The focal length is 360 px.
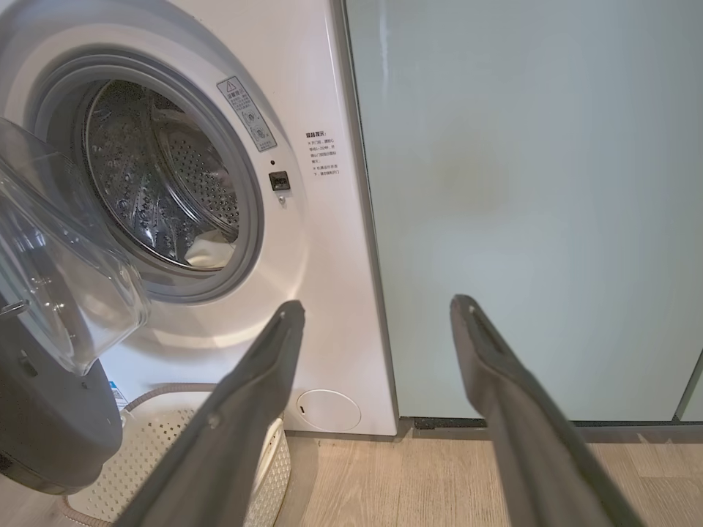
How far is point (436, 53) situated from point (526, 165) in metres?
0.140

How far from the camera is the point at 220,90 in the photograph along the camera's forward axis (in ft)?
1.258

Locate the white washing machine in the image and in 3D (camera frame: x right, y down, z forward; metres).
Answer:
[321, 241], at (-0.036, -0.026, 0.438)

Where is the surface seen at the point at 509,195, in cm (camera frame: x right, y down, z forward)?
(16.7, -7.3, 36.8)

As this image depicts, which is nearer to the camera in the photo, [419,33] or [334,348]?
[419,33]

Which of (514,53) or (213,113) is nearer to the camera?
(514,53)

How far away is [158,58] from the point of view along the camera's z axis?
379mm

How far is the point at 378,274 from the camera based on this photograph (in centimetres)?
46.0

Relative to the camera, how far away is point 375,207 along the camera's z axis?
0.402 m

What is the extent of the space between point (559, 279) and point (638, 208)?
110 mm

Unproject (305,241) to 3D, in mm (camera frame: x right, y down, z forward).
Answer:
(-57, -27, 450)

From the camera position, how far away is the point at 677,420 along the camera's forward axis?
1.588 feet

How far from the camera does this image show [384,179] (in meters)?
0.385

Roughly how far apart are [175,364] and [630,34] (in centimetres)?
73.0

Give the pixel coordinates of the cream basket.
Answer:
(167,440)

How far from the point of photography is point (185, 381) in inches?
24.97

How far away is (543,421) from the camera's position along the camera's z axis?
6.2 cm

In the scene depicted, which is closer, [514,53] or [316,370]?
[514,53]

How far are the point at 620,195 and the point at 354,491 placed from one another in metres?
0.555
